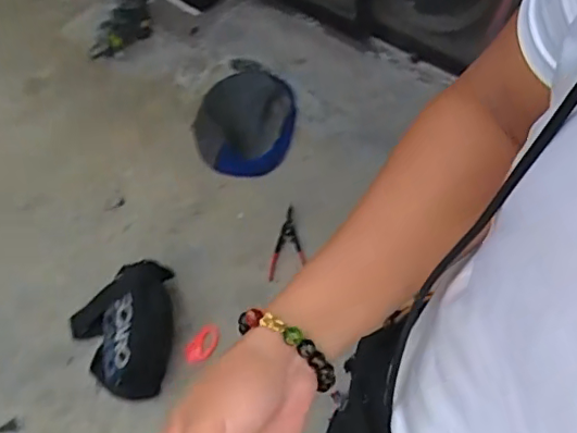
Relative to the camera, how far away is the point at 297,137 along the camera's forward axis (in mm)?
1895

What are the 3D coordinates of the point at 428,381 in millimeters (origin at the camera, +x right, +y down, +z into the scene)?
(89, 104, 381)

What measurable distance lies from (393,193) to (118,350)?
1104 millimetres

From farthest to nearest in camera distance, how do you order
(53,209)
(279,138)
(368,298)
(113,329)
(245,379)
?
1. (279,138)
2. (53,209)
3. (113,329)
4. (368,298)
5. (245,379)

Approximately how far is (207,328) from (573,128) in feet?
4.450

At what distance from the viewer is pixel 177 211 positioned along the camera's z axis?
173.3 centimetres

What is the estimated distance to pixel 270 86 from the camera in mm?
1918

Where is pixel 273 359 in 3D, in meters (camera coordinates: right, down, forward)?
(-0.009, 0.089, 0.376)

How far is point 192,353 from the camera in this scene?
1.498 metres

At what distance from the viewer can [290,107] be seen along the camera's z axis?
1.916 m

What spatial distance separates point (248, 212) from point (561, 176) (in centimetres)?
147.8

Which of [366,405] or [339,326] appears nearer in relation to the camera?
[339,326]

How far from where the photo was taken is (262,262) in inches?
64.93

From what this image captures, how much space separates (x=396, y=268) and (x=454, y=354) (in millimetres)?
78

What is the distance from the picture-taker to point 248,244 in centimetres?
167.6

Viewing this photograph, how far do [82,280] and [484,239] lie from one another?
4.849ft

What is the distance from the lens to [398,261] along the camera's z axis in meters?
0.411

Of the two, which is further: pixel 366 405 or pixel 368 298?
pixel 366 405

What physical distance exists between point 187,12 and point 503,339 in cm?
214.1

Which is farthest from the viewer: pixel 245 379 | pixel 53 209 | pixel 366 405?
pixel 53 209

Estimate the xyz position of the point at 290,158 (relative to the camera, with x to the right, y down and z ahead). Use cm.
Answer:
(0.7, -17.7, 184.1)

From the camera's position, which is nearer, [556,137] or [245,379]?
[556,137]

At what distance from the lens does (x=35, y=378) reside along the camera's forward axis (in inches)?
57.81
